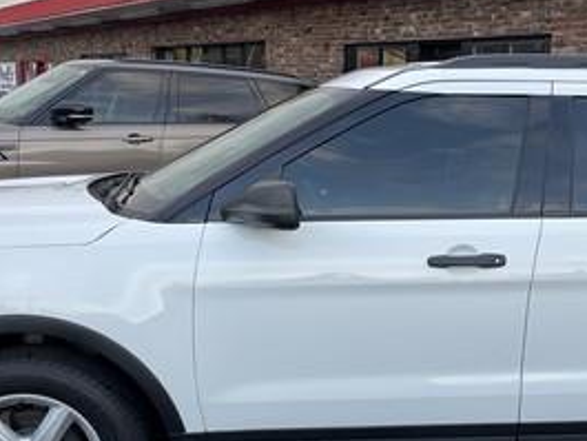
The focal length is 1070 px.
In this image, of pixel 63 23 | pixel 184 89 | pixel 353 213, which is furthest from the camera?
pixel 63 23

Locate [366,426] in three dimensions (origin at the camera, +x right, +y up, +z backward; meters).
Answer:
(0.25, -0.71, -3.64)

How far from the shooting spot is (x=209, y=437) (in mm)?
3665

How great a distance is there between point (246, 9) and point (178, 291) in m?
13.6

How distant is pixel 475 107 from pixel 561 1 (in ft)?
21.9

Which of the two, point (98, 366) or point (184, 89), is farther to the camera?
point (184, 89)

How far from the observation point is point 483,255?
141 inches

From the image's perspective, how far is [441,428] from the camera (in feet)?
12.0

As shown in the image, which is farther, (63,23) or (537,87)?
(63,23)

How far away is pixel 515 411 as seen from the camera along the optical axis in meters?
3.64

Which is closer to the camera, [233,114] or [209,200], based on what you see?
[209,200]

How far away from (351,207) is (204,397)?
808 mm

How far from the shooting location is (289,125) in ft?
12.9

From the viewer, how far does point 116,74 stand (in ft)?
30.4

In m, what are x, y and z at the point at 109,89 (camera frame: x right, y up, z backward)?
(-1.50, 1.08, -9.23)

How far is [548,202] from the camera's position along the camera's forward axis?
368cm

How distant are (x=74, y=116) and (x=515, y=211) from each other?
18.6 feet

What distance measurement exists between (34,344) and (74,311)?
0.26 m

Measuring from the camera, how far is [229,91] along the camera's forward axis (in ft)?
30.8

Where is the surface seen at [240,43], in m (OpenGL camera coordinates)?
(-0.80, 2.79, -17.22)

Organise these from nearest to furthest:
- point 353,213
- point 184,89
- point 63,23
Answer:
point 353,213, point 184,89, point 63,23

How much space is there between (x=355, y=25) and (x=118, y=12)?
834 cm

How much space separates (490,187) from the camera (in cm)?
371
